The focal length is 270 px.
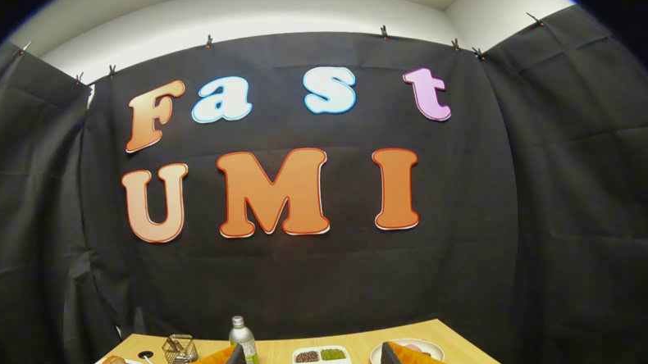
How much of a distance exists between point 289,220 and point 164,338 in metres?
0.65

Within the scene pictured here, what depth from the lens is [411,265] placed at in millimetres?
851

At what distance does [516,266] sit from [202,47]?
1690 mm

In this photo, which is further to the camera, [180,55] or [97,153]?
[180,55]

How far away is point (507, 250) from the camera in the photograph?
2.834ft

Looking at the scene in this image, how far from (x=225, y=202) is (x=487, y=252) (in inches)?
38.47

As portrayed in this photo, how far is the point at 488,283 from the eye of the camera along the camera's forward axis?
0.84m

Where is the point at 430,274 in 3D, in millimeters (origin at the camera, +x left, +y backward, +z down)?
(-386, -853, 359)

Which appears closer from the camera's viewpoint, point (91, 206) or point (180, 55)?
point (91, 206)

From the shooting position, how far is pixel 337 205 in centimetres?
85.5

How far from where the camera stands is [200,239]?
2.696 ft

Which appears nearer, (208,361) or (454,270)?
(208,361)

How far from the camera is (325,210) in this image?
0.85m

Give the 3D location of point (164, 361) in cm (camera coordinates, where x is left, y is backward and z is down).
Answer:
(46.1, -49.1, 55.0)

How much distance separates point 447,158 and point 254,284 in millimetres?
848

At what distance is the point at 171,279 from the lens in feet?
2.63

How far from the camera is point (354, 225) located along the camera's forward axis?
2.795 ft
